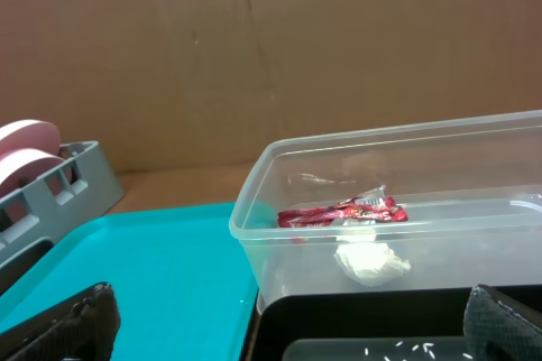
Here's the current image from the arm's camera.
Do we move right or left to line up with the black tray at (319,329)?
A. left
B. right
B
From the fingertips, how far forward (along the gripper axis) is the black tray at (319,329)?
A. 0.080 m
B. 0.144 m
B
